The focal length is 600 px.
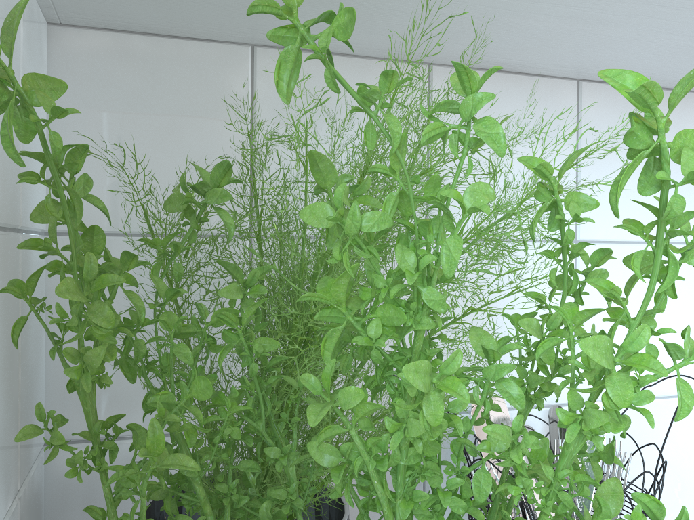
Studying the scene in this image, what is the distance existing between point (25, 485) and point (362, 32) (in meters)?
0.46

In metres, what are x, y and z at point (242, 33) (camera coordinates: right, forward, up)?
(-0.08, 0.55, 0.20)

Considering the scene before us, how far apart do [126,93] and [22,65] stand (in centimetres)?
13

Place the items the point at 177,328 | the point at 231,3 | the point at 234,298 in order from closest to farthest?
the point at 177,328
the point at 234,298
the point at 231,3

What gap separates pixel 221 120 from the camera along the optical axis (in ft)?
1.87

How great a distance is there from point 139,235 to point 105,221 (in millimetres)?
32

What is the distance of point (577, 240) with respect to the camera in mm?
688

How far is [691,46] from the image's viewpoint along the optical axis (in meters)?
0.57

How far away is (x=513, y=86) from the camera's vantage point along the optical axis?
660 millimetres

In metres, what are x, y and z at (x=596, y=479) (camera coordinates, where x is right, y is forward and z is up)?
(0.09, 0.19, -0.07)

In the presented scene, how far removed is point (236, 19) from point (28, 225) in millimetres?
242

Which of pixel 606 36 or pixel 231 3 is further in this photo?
pixel 606 36

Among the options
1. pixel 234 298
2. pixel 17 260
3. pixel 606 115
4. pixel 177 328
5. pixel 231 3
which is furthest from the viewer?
pixel 606 115

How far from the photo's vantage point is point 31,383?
18.4 inches

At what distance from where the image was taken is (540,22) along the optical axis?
0.52 meters

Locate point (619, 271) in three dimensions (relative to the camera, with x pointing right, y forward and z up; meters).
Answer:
(0.34, 0.70, -0.02)

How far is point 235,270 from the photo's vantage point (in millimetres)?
249

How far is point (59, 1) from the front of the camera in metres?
0.48

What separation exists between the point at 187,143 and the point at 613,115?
49 cm

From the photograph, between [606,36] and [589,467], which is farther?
[589,467]

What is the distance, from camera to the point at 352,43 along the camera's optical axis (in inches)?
22.6

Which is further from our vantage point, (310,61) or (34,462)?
(310,61)

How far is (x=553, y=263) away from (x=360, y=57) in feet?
1.02
